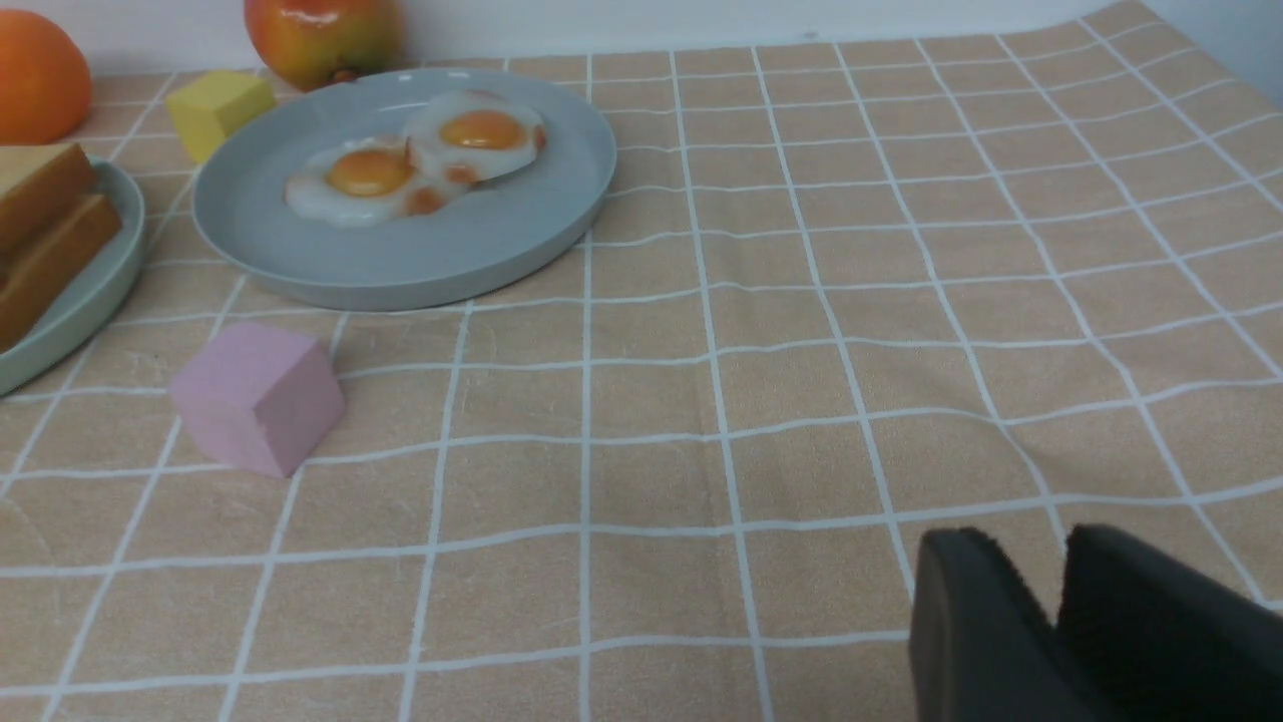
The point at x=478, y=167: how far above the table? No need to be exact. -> approximately 15 mm
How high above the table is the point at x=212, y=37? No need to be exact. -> approximately 17 mm
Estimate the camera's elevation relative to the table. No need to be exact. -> approximately 229 mm
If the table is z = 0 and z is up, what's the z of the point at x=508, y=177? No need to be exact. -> approximately 0 mm
